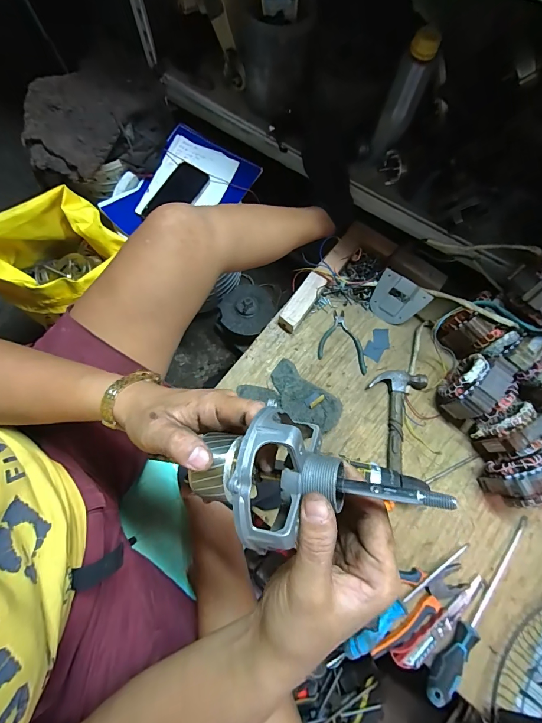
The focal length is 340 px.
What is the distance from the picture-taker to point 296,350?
26.76 inches

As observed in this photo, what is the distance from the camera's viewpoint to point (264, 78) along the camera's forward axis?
0.64 meters

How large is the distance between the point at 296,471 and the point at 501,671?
61.3cm

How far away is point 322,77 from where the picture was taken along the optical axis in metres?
0.58

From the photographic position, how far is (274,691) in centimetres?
21.6

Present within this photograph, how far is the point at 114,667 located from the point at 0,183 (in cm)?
158.1

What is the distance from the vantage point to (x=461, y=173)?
1.959 feet

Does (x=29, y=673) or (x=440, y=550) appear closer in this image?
(x=29, y=673)

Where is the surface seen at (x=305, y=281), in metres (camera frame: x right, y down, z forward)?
(0.069, -0.169, 0.678)

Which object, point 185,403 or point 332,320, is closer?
point 185,403

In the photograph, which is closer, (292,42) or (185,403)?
(185,403)

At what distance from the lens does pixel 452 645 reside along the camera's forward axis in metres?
0.55

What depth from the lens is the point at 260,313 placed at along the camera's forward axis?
35.74 inches

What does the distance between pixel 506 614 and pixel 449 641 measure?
111 mm

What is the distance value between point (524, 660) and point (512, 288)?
0.58 meters

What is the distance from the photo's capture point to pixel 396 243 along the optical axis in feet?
2.32

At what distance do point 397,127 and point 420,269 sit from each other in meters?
0.27

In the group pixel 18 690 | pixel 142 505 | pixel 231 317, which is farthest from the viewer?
pixel 231 317

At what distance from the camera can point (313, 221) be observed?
2.049ft

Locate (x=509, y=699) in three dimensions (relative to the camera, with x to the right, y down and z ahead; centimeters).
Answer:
(35.3, 49.5, 56.0)

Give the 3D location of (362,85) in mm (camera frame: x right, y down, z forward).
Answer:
(164, -500, 568)

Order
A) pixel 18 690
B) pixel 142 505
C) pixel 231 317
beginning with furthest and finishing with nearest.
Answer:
pixel 231 317 > pixel 142 505 > pixel 18 690

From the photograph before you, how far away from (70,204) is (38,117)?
0.21 m
